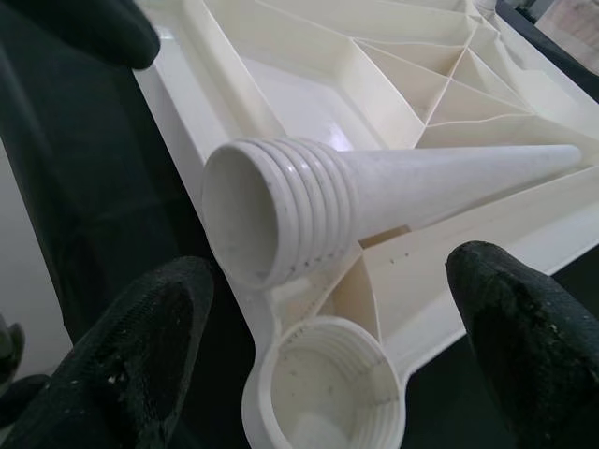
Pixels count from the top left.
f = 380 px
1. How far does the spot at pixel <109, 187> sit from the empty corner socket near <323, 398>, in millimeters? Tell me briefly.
It comes to 151 mm.
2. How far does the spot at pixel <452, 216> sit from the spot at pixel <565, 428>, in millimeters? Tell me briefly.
It comes to 150 mm.
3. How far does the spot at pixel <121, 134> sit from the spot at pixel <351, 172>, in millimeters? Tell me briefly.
It comes to 163 mm.
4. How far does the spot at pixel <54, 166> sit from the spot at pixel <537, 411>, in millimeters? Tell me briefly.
It comes to 230 mm.
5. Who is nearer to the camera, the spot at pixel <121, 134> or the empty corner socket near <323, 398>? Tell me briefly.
Looks like the empty corner socket near <323, 398>.
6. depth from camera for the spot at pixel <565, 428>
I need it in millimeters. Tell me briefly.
I'd say 60 mm.
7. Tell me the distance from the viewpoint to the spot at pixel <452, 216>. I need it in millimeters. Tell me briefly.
About 200 mm from the camera.
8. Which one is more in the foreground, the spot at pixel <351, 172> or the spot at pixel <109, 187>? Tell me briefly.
The spot at pixel <351, 172> is closer to the camera.
